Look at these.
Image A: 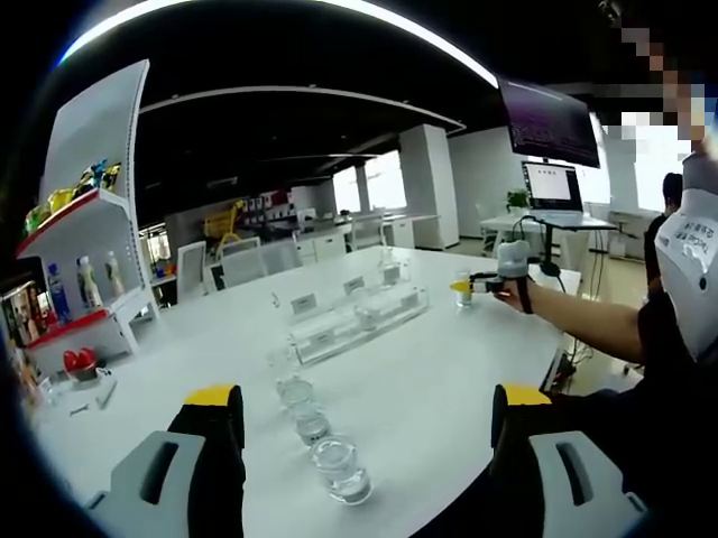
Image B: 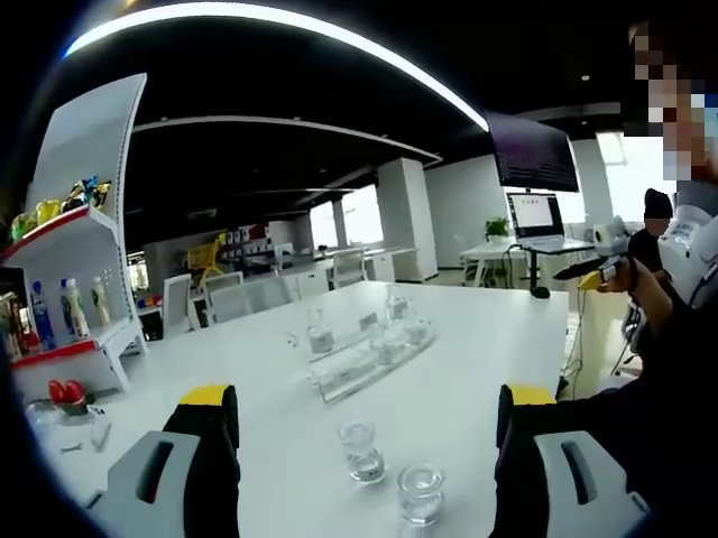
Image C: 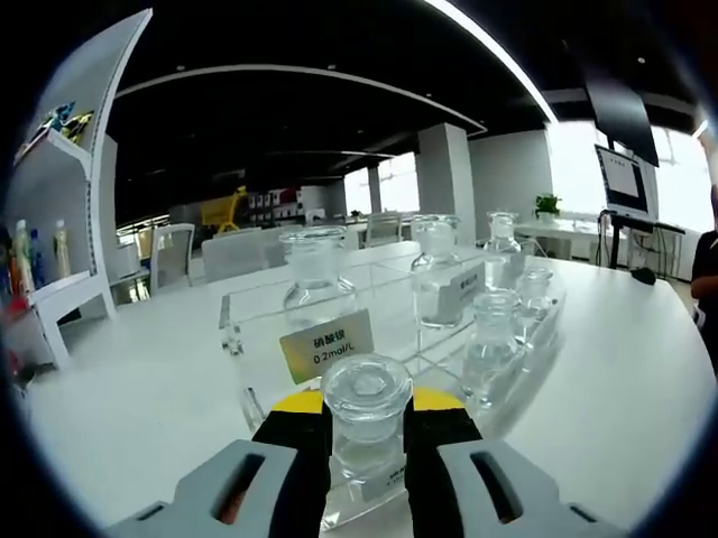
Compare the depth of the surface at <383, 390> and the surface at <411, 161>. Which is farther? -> surface at <411, 161>
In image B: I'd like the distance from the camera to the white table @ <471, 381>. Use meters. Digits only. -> 0.38
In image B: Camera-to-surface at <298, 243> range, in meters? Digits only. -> 6.19
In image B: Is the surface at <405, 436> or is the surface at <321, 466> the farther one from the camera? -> surface at <405, 436>
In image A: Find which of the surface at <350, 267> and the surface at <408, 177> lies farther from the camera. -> surface at <408, 177>
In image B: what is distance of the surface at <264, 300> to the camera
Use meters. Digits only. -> 1.20
